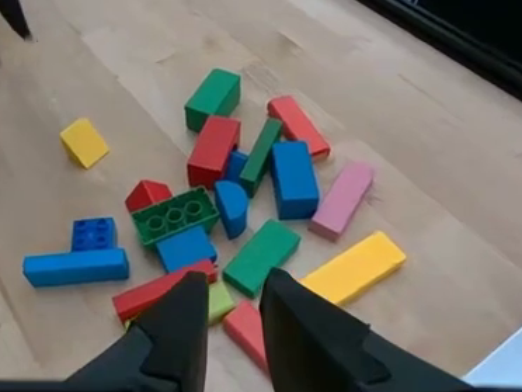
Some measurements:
distance from camera to the small red plastic block at (x=219, y=134)?
[a] 0.094 metres [b] 0.192 metres [c] 0.395 metres [d] 0.810 metres
Answer: c
Teleop here, how wide is the small red plastic block at (x=219, y=134) so I can set the jaws?
[a] 0.031 metres [b] 0.007 metres [c] 0.015 metres
Answer: a
